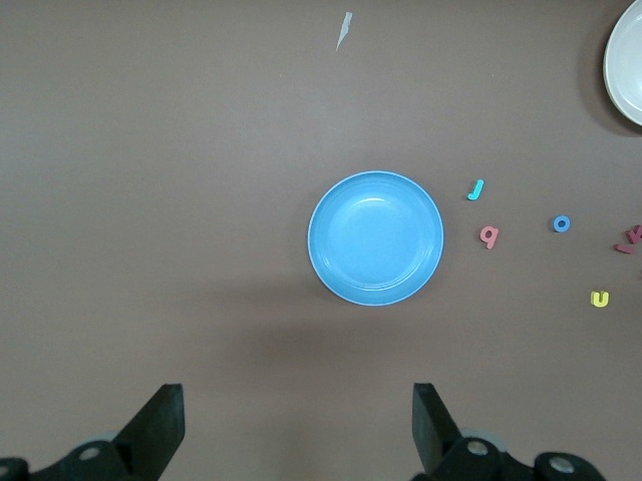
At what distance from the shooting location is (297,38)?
549 millimetres

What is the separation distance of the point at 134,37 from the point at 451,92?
18.12 inches

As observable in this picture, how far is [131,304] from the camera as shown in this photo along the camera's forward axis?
599 millimetres

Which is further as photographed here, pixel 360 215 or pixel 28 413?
pixel 28 413

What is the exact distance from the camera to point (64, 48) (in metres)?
0.547

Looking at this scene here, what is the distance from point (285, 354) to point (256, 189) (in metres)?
0.260

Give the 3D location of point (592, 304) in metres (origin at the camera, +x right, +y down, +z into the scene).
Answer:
(0.423, 0.094, 0.608)

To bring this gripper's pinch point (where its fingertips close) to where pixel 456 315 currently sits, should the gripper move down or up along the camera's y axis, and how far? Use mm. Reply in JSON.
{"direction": "down", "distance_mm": 48}

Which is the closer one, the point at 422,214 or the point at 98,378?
the point at 422,214

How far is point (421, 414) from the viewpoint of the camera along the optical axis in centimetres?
13.5

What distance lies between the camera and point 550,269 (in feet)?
1.968

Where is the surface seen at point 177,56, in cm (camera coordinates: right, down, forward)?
(-21.0, -26.9, 55.1)

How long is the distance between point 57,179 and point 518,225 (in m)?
0.695

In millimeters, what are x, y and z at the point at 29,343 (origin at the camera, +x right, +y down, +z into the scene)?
(-462, 155, 605)

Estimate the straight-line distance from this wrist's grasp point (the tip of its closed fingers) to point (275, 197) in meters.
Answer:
0.441

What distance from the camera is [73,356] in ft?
1.997

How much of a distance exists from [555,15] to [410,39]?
20.8cm

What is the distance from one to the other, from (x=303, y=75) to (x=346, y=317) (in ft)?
1.198

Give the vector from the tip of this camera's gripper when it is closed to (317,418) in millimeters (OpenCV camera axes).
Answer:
(0, 219, 463)

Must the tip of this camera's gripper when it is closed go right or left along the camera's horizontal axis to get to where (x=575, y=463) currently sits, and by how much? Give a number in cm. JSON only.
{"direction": "right", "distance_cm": 7.1}

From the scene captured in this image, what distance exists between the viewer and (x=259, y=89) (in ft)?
1.832

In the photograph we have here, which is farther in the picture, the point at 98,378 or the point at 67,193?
the point at 98,378

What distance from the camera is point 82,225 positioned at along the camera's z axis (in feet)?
1.908

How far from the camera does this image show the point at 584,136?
57.3 centimetres

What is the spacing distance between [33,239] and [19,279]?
2.61 inches
